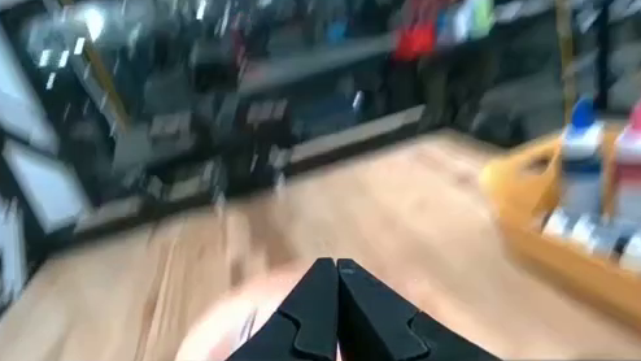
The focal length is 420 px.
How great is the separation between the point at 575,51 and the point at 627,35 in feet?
0.97

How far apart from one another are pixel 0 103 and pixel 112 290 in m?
0.35

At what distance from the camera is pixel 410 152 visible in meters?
0.72

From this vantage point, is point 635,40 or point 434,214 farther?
point 635,40

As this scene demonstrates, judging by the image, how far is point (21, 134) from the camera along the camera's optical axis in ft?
2.07

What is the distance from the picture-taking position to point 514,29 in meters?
3.01

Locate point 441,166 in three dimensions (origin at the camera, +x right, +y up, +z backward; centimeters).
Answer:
(17.6, 1.9, -62.8)

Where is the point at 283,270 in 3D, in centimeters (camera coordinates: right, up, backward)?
(-4.1, -10.0, -46.0)

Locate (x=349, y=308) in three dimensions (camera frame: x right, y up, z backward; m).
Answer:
(0.006, -0.026, -0.083)

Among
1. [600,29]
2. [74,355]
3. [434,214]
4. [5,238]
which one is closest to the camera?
[74,355]

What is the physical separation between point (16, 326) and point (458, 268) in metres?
0.52

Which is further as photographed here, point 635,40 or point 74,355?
point 635,40

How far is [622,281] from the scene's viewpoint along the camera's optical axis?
10.96 inches

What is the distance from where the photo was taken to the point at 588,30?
115.81 inches

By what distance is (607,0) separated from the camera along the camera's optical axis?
9.290 feet

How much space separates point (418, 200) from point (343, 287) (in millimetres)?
474

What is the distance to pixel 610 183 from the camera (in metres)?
0.37

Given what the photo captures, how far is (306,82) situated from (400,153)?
469 millimetres

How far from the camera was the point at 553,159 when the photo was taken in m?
0.42

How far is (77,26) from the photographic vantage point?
2.06 metres

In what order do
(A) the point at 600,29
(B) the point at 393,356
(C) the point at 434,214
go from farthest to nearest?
(A) the point at 600,29
(C) the point at 434,214
(B) the point at 393,356

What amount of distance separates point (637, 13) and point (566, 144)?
329.1 centimetres

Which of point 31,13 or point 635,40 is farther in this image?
point 635,40
